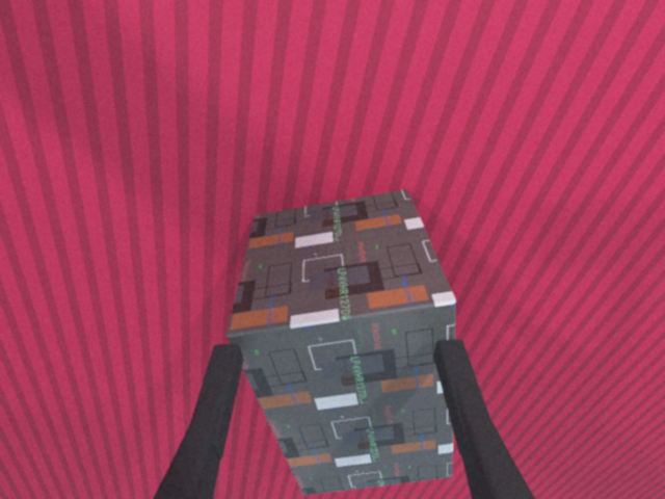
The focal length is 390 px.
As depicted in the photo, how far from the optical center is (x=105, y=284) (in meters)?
0.246

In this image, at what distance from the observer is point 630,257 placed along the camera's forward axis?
25.1 centimetres

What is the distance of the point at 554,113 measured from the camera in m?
0.195

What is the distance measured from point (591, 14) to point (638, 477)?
1.637 feet

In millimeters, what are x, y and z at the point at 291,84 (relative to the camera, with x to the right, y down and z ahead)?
(-19, -77, 182)

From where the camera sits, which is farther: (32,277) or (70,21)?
(32,277)

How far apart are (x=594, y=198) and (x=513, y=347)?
0.128m

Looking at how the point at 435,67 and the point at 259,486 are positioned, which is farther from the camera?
the point at 259,486

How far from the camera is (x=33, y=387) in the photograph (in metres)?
0.302

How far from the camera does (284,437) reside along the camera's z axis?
190 millimetres

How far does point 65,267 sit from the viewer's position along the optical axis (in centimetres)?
23.7

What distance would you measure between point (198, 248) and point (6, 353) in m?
0.176

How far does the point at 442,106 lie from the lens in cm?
19.1

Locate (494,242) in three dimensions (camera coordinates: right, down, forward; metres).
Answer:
(0.099, -0.004, 0.240)

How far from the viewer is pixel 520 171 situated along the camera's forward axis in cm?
21.2

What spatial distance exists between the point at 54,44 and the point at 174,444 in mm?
327

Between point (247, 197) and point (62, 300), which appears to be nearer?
point (247, 197)
